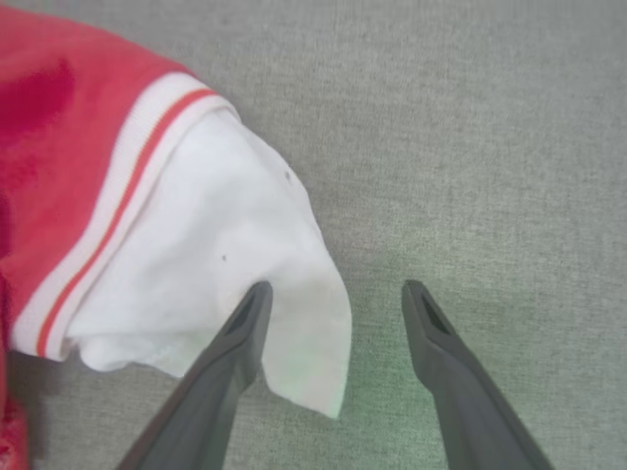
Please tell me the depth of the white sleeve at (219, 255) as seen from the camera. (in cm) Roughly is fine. 10 cm
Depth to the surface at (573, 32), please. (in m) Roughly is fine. 0.16 m
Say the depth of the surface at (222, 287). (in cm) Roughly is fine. 10 cm
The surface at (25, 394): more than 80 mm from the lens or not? yes
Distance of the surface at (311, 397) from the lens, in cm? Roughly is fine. 12 cm
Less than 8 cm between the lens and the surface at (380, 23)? no
